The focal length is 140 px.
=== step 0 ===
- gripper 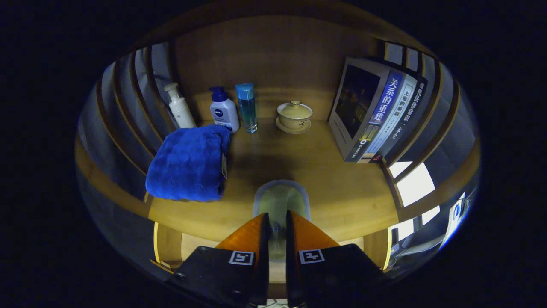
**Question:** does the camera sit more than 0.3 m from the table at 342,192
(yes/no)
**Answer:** No.

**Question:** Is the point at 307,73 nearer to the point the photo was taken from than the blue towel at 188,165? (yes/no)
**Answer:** No.

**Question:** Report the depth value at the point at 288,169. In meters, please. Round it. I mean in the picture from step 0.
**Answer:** Approximately 0.28 m.

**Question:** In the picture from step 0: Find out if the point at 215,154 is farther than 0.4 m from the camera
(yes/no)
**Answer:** No.

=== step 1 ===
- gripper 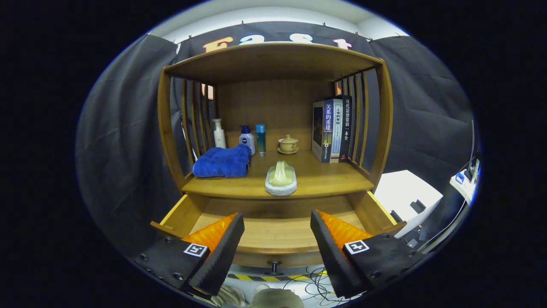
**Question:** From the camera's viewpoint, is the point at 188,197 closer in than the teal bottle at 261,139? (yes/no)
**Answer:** Yes.

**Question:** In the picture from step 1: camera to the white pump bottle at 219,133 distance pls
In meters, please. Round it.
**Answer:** Approximately 0.54 m.

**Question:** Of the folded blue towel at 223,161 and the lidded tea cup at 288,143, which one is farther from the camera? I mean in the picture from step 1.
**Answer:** The lidded tea cup.

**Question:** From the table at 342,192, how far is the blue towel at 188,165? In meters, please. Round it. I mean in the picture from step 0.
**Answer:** Approximately 0.29 m.

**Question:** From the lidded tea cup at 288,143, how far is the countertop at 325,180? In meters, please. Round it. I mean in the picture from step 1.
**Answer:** Approximately 0.25 m.

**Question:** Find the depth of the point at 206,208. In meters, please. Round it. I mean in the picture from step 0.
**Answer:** Approximately 0.22 m.

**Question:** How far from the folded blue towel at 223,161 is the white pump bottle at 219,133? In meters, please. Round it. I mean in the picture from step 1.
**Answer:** Approximately 0.22 m.

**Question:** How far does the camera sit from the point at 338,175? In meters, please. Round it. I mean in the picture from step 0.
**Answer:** Approximately 0.27 m.

